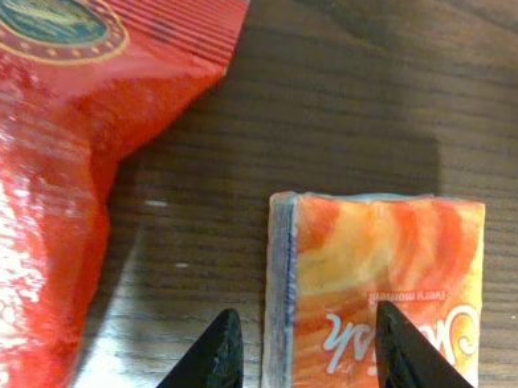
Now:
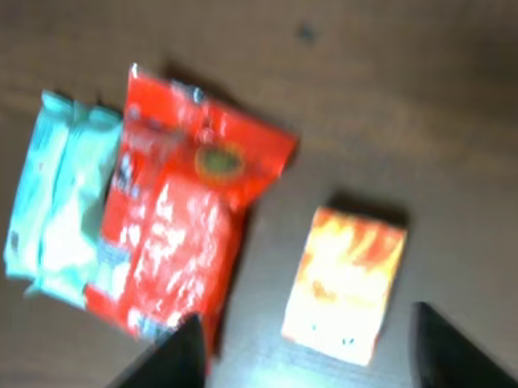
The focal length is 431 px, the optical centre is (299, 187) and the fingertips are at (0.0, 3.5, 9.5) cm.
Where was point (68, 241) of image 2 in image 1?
out of view
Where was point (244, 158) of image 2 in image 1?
[123, 18]
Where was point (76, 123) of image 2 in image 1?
out of view
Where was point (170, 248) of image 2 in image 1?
out of view
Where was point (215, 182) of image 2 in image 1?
[38, 65]
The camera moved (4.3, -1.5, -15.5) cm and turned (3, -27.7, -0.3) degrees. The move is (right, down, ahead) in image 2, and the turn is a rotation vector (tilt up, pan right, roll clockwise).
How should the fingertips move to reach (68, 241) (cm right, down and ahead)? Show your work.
Same point in image 1: out of view, so can't triangulate
Estimated depth ≈ 27.4 cm
Right of the camera = (x - centre x) × depth / focal length = (68 - 299) × 27.4 / 431 = -14.7 cm
Down from the camera = (y - centre y) × depth / focal length = (241 - 187) × 27.4 / 431 = 3.4 cm
From the fingertips = (right, down, depth) - fingertips = (-14.7, 3.4, 27.4) - (0.0, 3.5, 9.5) = (-14.7, -0.1, 17.9) cm
Between the fingers? no
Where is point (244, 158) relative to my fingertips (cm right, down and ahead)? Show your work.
Same point in image 1: (123, 18)
Lens distortion: small
With the camera's turn undone = (123, 18) rotated by (-3, 27.7, 0.3) degrees = (342, 54)
Shift in y = 54 - 158 = -104 px
Pixels from centre = 54 - 187 = -133 px
Depth = (focal length × move down - pixels from centre × move ahead) / shift = (431 × (-1.5) - (-133) × (-15.5)) / (-104) = (-646.5 - 2061.5) / (-104) = -2708 / (-104) = 26.0 cm
Right of the camera = (x - centre x) × depth / focal length = (244 - 299) × 26.0 / 431 = -3.3 cm
Down from the camera = (y - centre y) × depth / focal length = (158 - 187) × 26.0 / 431 = -1.7 cm
From the fingertips = (right, down, depth) - fingertips = (-3.3, -1.7, 26.0) - (0.0, 3.5, 9.5) = (-3.3, -5.2, 16.5) cm
Between the fingers? no
